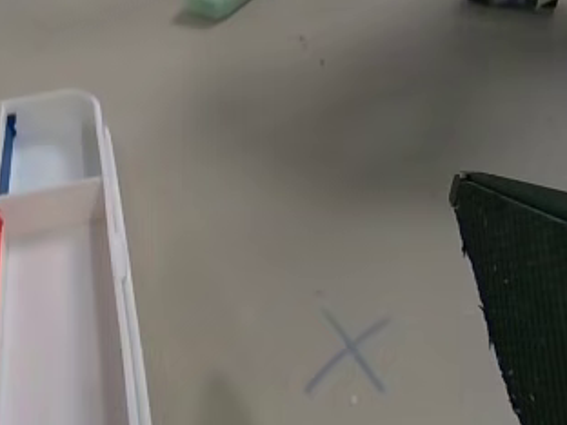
- point (286, 59) distance from viewpoint: 0.302 m
- lens-to-point (478, 111) distance: 0.272 m
- viewer distance to point (191, 62): 0.301 m
- point (322, 9) to point (222, 253) straight line: 0.170 m
- point (93, 376) depth: 0.187 m
- camera depth of point (222, 253): 0.214 m
- depth reading for point (297, 140): 0.255 m
- distance camera to point (322, 9): 0.340 m
